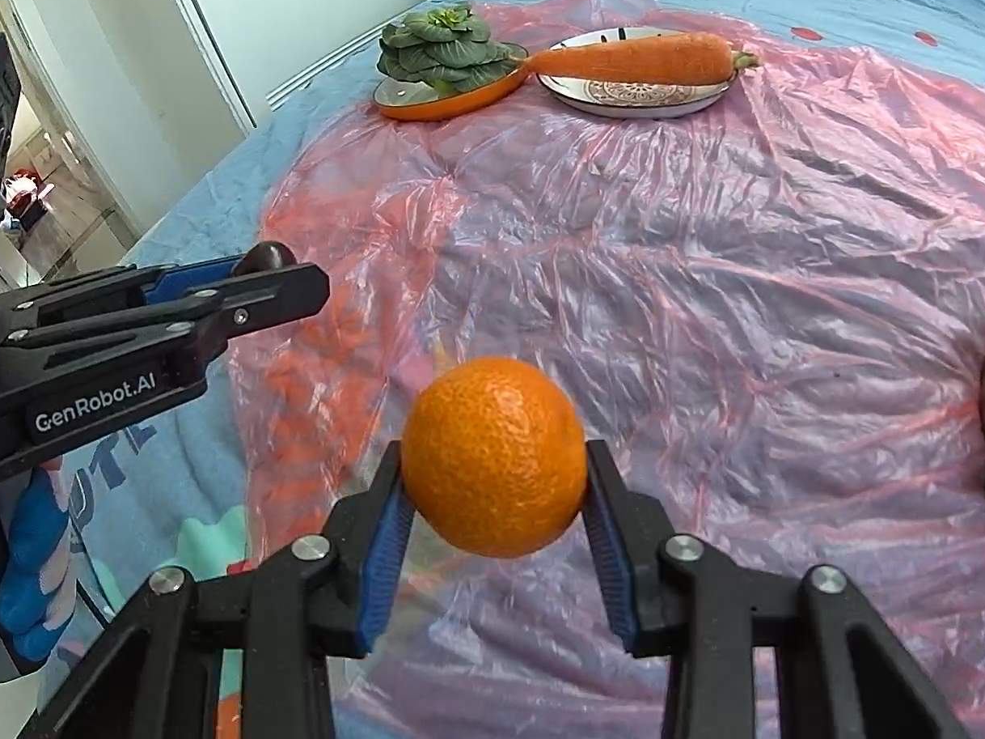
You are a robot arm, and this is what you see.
How far into the scene is the tangerine at (494, 451), counting from the camera?
Answer:
94 mm
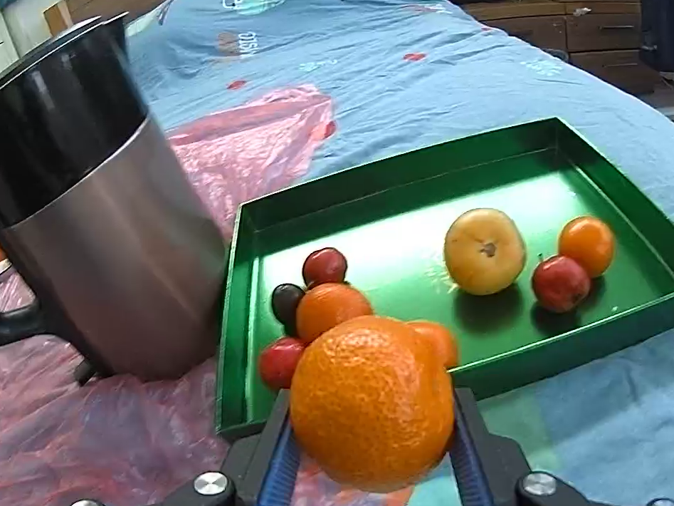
How far into the scene is the red apple at (562, 282), counting from the camera?
Answer:
233 mm
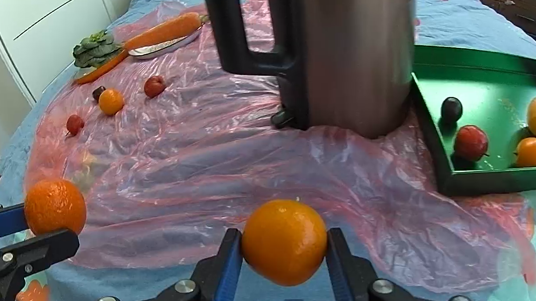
How far into the scene is the smooth round orange at (285, 238), counting from the camera?
Answer:
105 mm
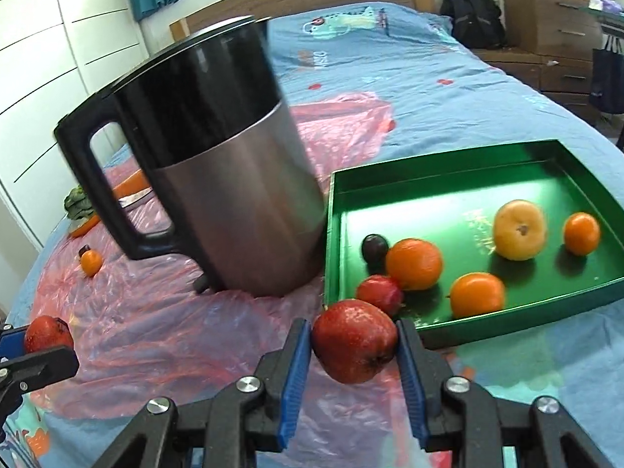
How far into the scene is the red apple at (354, 338), counting from the camera?
Answer:
106 mm
